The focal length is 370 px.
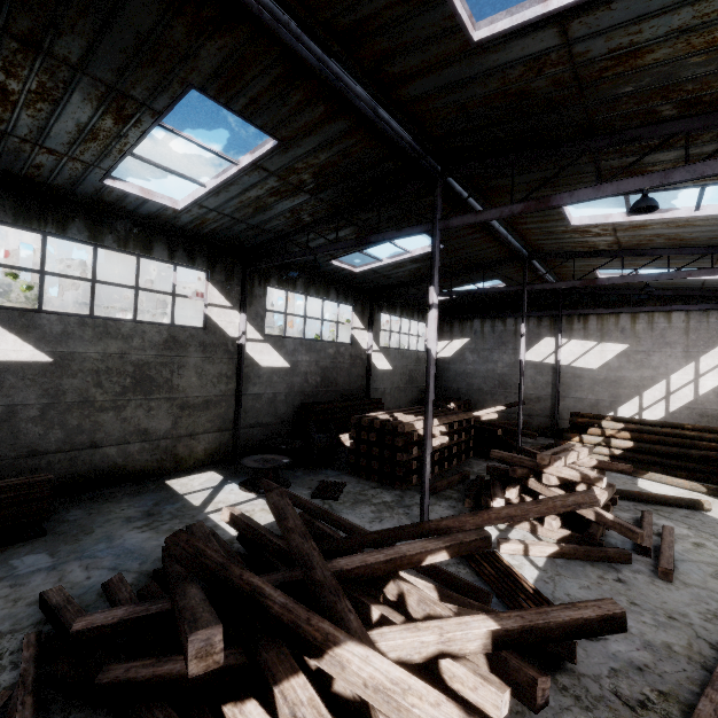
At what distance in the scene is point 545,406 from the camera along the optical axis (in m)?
21.7

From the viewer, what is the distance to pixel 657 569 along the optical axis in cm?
752

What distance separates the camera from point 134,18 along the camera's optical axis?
200 inches

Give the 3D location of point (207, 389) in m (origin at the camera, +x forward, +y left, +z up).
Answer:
(12.90, 5.32, -1.06)

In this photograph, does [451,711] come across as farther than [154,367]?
No

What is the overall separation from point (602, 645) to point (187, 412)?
39.0 ft

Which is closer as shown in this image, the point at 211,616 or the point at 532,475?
the point at 211,616

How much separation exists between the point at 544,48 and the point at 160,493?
1265 centimetres

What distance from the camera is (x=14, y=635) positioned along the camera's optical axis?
506 cm

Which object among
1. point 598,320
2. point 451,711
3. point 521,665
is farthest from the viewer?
point 598,320

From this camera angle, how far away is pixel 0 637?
5030 mm

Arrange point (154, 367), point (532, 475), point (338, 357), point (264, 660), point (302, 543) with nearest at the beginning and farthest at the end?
point (264, 660) < point (302, 543) < point (532, 475) < point (154, 367) < point (338, 357)

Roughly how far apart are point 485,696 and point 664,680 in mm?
3214

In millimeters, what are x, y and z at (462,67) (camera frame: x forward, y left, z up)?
(5605, -1604, 4503)

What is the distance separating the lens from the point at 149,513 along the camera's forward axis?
29.7 ft

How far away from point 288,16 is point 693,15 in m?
5.09

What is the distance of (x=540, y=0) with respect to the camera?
14.9 ft

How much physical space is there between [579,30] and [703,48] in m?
1.66

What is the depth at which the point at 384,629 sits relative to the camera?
3856mm

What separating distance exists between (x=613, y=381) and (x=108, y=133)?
23.1 meters

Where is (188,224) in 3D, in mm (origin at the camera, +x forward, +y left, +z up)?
(11431, 5307, 4215)

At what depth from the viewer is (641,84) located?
5.48 m

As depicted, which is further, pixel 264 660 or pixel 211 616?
pixel 264 660
